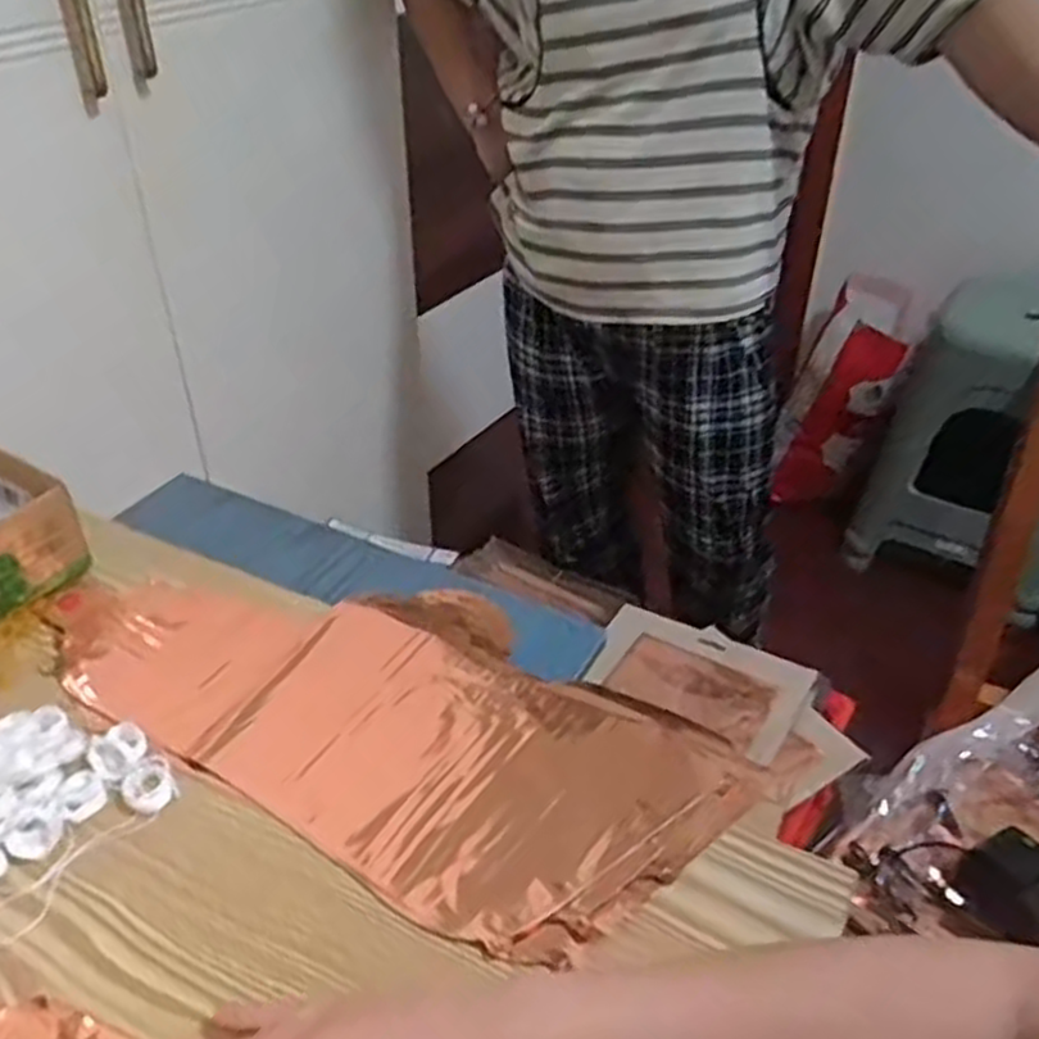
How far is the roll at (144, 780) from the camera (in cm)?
50.5
